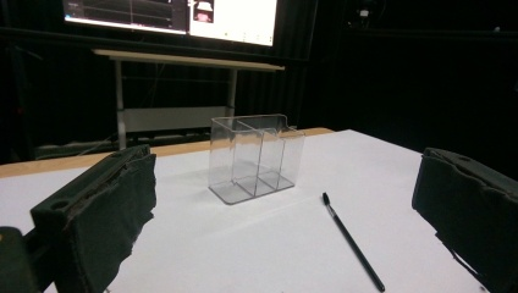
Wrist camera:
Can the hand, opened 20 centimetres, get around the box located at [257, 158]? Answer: yes
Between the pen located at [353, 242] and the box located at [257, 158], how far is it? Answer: Close to 151 millimetres.
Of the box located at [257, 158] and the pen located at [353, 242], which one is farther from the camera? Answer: The box is more distant.
